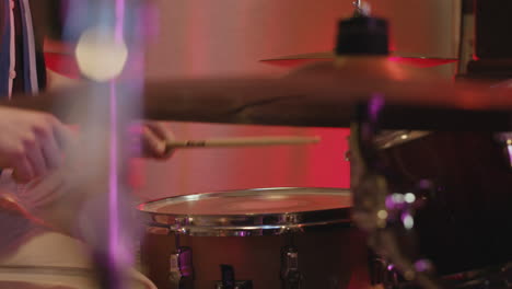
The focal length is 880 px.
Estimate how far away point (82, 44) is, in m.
2.23
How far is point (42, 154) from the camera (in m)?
1.11
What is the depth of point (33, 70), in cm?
187.9
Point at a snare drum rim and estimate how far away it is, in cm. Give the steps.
Position in the image: (247, 220)
Endpoints: (147, 220), (350, 211)
Size in the image = √((350 − 147)² + (220 − 211)²) = 203 px
Real size ≈ 33.9 cm
Distance from the camera = focal length × real size / size in the image = 880 × 33.9 / 203 = 147.0 cm
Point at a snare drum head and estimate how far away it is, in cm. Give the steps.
Position in the image: (251, 209)
Endpoints: (141, 211), (351, 205)
Size in the image = √((351 − 141)² + (211 − 205)²) = 210 px
Real size ≈ 38.3 cm
Distance from the camera = focal length × real size / size in the image = 880 × 38.3 / 210 = 160.5 cm
